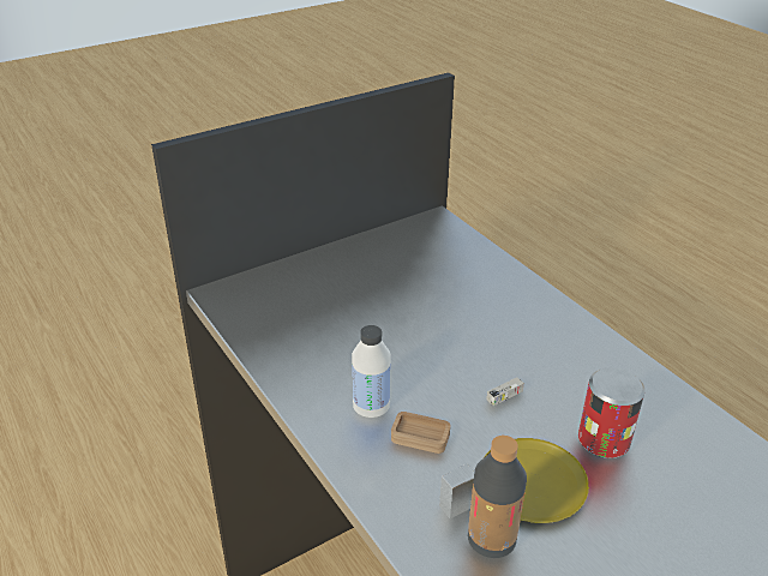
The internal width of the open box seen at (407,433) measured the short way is 3.6 cm.
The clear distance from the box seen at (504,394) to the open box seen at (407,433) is 8.7 cm.
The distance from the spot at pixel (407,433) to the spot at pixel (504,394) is 16.5 cm.
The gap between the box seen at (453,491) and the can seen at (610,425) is 19.2 cm.
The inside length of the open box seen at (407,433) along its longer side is 6.7 cm.
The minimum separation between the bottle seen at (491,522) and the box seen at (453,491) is 1.9 cm.
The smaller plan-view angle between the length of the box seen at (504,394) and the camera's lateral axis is 34°.
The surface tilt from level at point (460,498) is 90°.
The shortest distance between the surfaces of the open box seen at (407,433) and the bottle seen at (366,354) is 2.6 cm.
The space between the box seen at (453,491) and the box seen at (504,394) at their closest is 17.5 cm.
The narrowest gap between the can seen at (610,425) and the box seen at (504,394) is 10.6 cm.
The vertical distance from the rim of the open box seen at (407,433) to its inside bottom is 1.2 cm.
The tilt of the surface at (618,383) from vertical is 90°.
